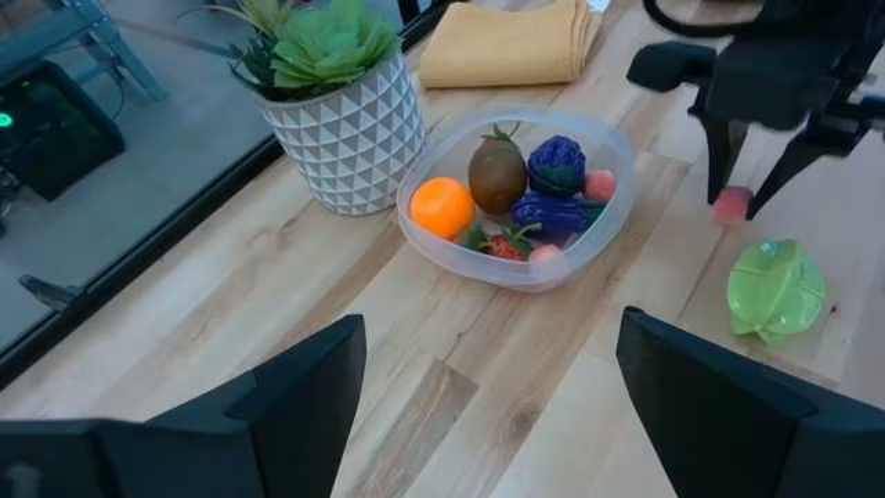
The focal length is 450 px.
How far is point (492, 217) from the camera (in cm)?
38.5
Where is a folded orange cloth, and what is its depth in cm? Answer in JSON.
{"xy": [512, 40], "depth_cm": 51.0}
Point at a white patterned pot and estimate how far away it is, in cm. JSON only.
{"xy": [339, 96], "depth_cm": 33.8}
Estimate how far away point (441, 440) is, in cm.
28.9
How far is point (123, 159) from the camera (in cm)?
237.0
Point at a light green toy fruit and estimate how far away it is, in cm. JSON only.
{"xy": [777, 288], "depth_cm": 26.1}
